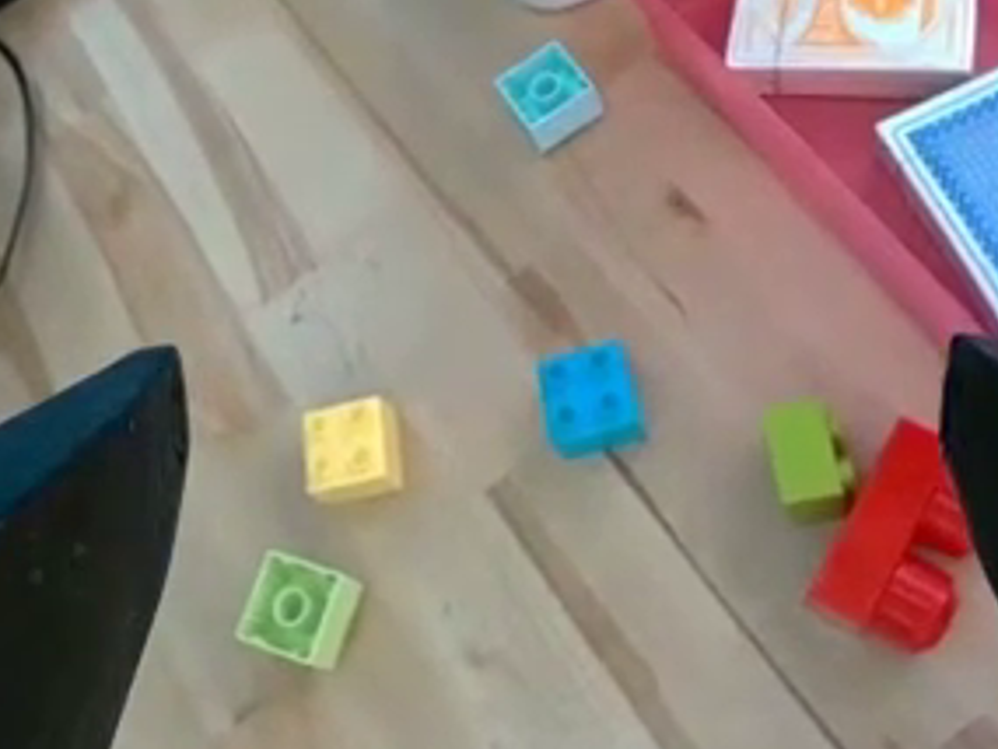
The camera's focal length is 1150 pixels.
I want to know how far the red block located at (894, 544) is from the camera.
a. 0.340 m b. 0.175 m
a. 0.340 m
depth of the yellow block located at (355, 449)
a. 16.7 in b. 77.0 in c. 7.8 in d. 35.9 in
a. 16.7 in
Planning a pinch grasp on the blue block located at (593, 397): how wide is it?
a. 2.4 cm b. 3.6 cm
b. 3.6 cm
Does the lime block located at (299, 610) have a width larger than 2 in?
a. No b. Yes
a. No
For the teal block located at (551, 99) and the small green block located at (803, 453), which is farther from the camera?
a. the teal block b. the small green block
a. the teal block
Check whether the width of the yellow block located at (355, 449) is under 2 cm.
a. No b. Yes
a. No
